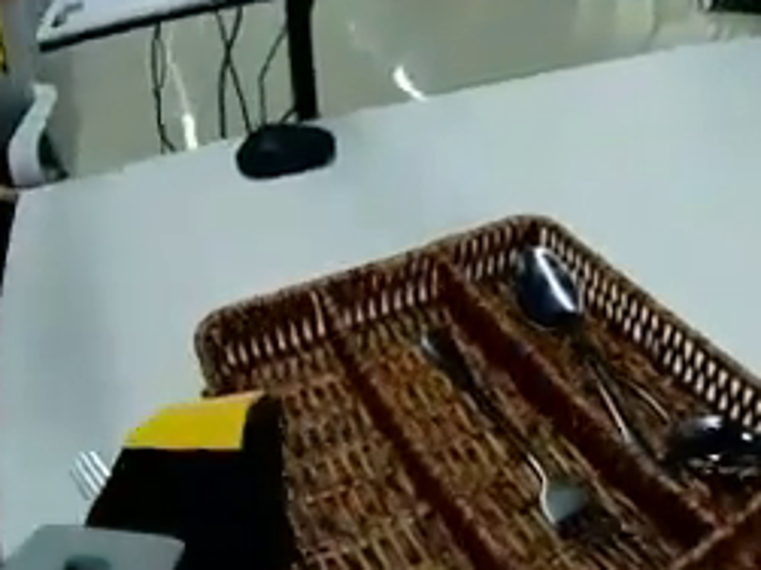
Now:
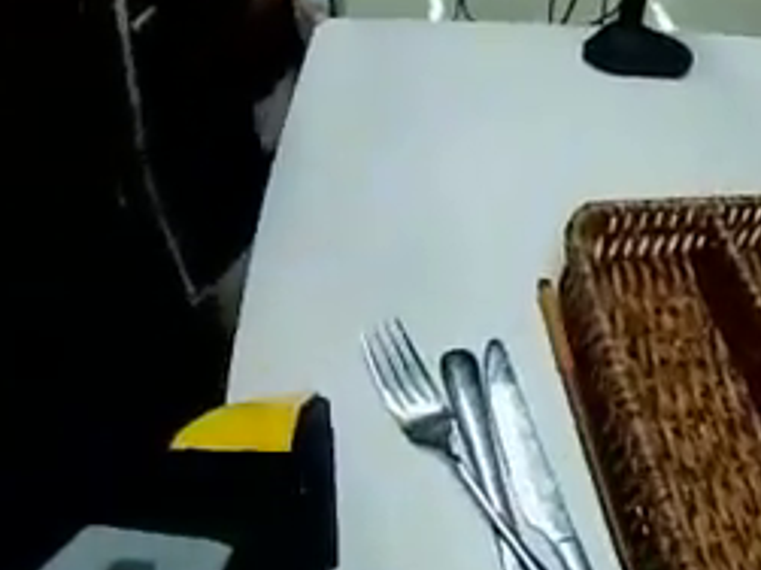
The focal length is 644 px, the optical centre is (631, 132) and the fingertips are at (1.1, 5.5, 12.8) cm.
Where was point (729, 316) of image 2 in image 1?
[361, 385]
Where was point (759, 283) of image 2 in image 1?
[387, 346]
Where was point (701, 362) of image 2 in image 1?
[347, 432]
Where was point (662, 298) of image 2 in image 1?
[306, 381]
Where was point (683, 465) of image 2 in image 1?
[342, 530]
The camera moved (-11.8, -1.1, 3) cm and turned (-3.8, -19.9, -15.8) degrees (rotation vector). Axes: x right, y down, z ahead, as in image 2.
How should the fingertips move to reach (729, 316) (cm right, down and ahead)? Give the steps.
Same point in image 1: (361, 385)
Lens distortion: too large to triangulate
Estimated depth: about 33.8 cm
Right of the camera: about 5.3 cm
Down from the camera: about 10.1 cm
From the fingertips = (right, down, depth) - fingertips = (5.3, 10.1, 33.8) - (1.1, 5.5, 12.8) = (4.2, 4.6, 21.0) cm
Would closing now pinch that exact spot? no
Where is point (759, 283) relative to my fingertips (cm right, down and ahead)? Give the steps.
Same point in image 1: (387, 346)
Lens distortion: too large to triangulate
Estimated depth: about 38.0 cm
Right of the camera: about 7.8 cm
Down from the camera: about 9.3 cm
From the fingertips = (right, down, depth) - fingertips = (7.8, 9.3, 38.0) - (1.1, 5.5, 12.8) = (6.7, 3.8, 25.2) cm
Would closing now pinch that exact spot? no
